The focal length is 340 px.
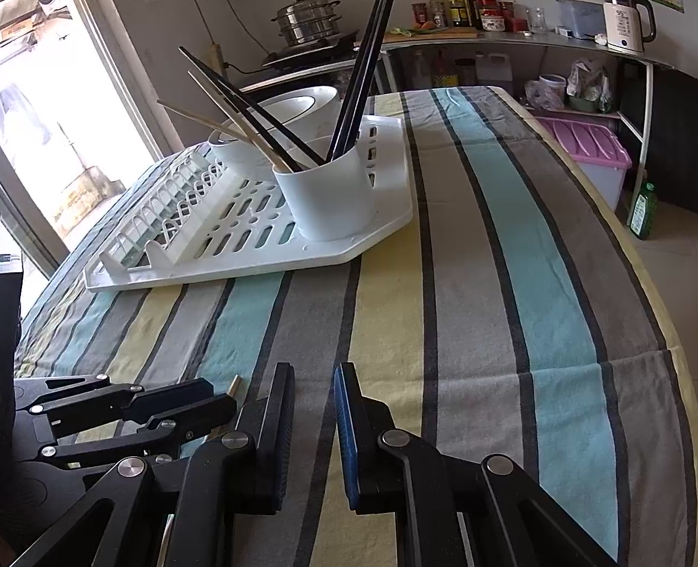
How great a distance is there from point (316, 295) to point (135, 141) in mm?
1379

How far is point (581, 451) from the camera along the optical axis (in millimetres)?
121

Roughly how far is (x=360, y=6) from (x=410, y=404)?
167.5 cm

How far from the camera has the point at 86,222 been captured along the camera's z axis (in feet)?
8.997

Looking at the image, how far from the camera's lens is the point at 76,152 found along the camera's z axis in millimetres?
2279

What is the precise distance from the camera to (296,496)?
14.1 centimetres

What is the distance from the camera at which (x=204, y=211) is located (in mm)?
351

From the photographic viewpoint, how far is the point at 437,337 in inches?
7.47

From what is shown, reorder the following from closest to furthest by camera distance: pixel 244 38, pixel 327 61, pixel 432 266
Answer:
pixel 432 266 → pixel 327 61 → pixel 244 38

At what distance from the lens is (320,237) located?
25.5cm

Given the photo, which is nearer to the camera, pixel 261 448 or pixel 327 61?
pixel 261 448

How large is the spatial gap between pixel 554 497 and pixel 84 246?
66.2 centimetres

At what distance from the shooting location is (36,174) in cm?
176.1

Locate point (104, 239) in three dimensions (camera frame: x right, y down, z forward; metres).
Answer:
(-0.381, -0.072, 0.430)

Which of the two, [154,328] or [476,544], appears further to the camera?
[154,328]

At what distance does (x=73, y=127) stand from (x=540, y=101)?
3406 millimetres

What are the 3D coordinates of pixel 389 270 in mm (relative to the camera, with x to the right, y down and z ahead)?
(28, -9, 236)

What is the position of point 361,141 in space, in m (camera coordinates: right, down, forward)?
(0.018, -0.172, 0.387)

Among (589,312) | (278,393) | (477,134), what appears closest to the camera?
(278,393)

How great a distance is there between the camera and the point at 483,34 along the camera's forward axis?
896 millimetres

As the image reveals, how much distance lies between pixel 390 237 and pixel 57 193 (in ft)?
11.822

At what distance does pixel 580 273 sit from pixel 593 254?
0.025m

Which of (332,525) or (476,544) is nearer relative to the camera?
(476,544)
